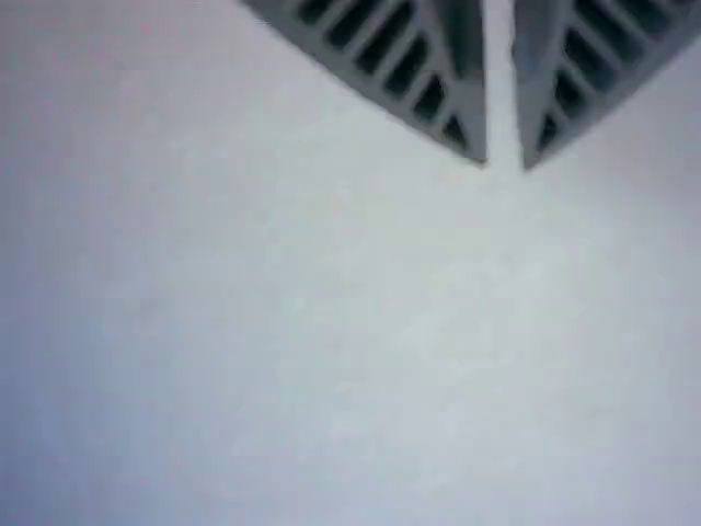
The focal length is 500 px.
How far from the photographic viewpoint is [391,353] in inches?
6.61

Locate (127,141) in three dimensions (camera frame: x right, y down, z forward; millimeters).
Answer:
(-80, -43, 189)

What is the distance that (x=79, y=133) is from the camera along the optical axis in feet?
0.62

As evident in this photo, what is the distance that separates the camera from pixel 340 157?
0.19 meters

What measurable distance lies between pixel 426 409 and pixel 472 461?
21 mm

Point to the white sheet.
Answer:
(330,351)

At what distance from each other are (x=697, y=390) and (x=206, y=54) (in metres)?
0.22

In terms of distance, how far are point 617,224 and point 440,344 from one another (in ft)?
0.27

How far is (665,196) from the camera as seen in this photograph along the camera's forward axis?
0.19 metres

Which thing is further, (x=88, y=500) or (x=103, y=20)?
(x=103, y=20)

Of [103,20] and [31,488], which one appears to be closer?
[31,488]

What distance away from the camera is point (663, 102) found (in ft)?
0.68

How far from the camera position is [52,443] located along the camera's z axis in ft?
0.50

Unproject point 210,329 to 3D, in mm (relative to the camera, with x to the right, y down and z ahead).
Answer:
(-43, 24, 167)

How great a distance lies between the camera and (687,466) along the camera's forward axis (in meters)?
0.16

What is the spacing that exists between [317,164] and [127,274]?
78 millimetres

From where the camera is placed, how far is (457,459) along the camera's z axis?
0.519 ft
